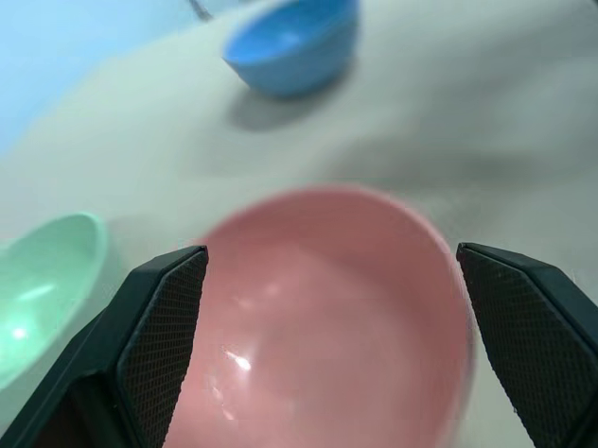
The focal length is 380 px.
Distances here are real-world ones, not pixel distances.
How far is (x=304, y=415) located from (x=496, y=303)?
4.43 inches

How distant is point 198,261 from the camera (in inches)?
3.74

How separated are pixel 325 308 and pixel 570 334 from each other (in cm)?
13.5

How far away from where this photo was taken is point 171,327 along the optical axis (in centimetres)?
7.6

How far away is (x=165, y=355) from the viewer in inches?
2.82

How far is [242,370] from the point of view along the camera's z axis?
0.616 ft

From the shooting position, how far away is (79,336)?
0.203 feet

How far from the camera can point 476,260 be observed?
9.5cm

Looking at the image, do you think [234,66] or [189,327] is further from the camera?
[234,66]

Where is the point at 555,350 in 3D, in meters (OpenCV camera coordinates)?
(0.045, 0.022, 0.065)

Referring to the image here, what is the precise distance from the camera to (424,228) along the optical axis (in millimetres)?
145

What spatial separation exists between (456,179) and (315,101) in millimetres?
158

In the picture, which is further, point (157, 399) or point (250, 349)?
point (250, 349)

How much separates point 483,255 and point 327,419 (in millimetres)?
108

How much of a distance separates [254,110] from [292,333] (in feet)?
0.80

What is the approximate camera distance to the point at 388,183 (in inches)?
9.04

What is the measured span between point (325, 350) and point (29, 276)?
0.811ft

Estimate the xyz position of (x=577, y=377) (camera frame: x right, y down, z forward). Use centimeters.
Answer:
(4.5, 2.5, 6.0)

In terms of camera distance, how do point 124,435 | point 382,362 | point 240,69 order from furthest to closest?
point 240,69 → point 382,362 → point 124,435

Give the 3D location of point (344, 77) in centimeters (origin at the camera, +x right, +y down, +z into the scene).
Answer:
(4.1, -13.0, 33.1)

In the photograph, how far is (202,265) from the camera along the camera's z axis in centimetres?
9.8

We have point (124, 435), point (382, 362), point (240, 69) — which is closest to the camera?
point (124, 435)

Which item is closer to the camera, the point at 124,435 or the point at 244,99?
the point at 124,435
